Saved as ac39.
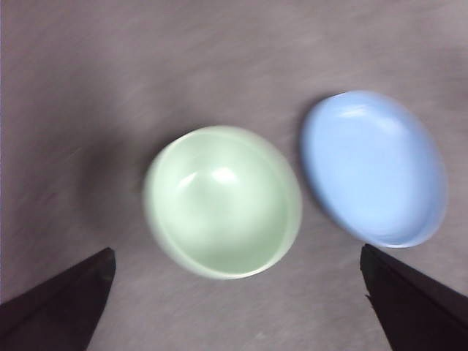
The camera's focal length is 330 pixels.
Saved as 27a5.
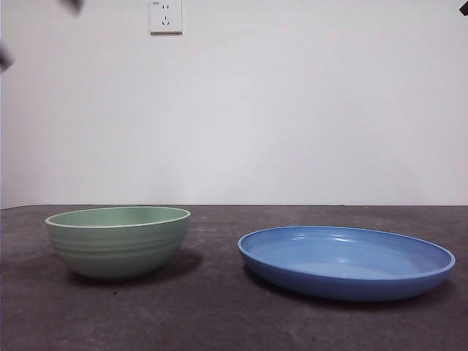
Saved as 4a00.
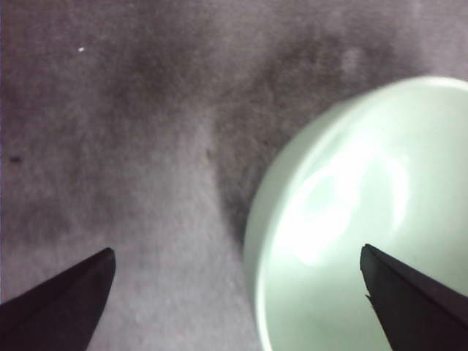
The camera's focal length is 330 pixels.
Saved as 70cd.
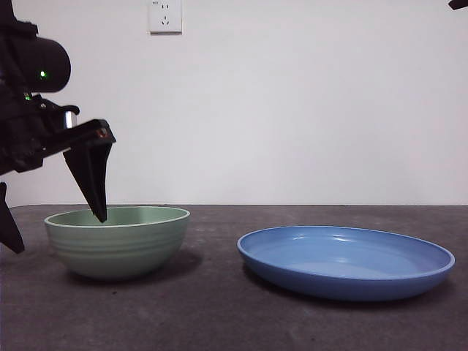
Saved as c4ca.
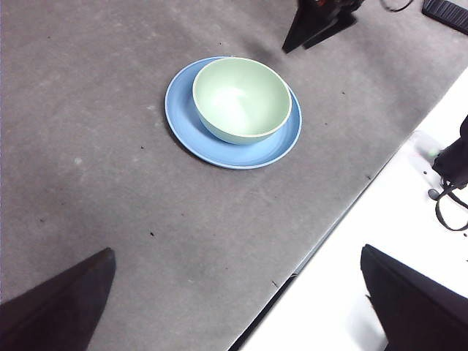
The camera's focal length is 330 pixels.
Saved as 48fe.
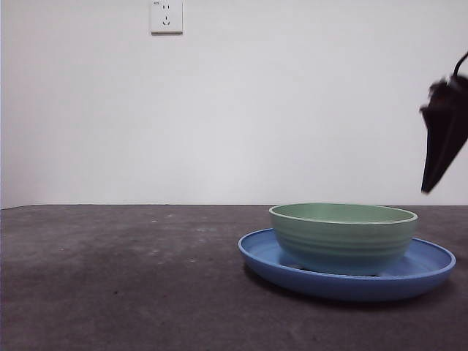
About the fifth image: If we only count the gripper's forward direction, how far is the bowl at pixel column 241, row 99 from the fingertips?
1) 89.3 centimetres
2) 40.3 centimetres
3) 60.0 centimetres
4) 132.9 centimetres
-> 2
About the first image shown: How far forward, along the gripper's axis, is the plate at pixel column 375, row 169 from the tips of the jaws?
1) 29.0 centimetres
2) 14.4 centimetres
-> 1
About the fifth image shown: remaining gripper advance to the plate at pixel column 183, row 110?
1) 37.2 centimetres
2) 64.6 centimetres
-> 1
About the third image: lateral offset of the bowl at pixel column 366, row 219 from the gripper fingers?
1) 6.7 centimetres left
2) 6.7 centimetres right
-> 2
